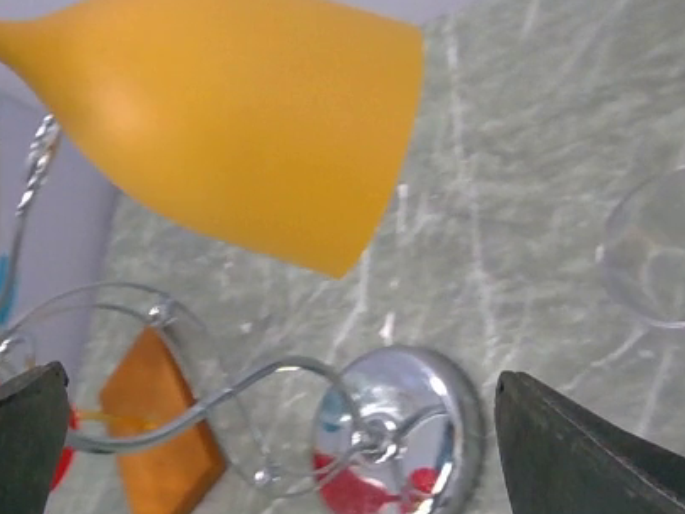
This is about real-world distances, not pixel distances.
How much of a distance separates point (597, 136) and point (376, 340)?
22.3 cm

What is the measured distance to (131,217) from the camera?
949 millimetres

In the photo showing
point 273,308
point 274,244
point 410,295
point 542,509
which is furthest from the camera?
point 273,308

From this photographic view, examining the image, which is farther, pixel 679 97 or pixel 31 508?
pixel 679 97

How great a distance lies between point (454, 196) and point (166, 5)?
0.408m

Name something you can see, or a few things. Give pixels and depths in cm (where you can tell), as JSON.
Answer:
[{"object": "glass", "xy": [219, 117]}, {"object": "chrome rack", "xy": [400, 447], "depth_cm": 51.0}]

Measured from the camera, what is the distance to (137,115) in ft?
0.625

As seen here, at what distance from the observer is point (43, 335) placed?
91.3 centimetres

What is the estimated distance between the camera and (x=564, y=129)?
0.534 meters

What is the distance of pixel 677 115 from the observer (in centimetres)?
47.8

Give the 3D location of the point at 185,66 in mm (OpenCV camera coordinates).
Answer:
(-41, -49, 190)

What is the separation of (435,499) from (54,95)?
1.226 ft

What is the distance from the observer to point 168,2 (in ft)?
0.651

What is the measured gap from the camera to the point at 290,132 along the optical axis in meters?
0.193

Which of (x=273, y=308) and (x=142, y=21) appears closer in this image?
(x=142, y=21)

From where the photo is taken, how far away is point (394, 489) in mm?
503

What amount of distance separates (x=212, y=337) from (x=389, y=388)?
26.4 centimetres

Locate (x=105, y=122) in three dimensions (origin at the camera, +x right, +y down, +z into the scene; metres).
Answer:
(-0.063, -0.036, 0.194)
